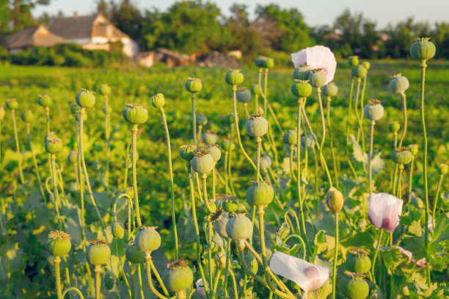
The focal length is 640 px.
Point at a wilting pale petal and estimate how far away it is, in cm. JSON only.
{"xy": [299, 271], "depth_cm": 79.0}
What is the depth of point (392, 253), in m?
1.04
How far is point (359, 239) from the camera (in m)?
1.07
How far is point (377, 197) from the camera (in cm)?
102.8
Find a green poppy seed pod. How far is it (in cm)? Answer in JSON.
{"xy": [239, 228], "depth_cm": 75.6}
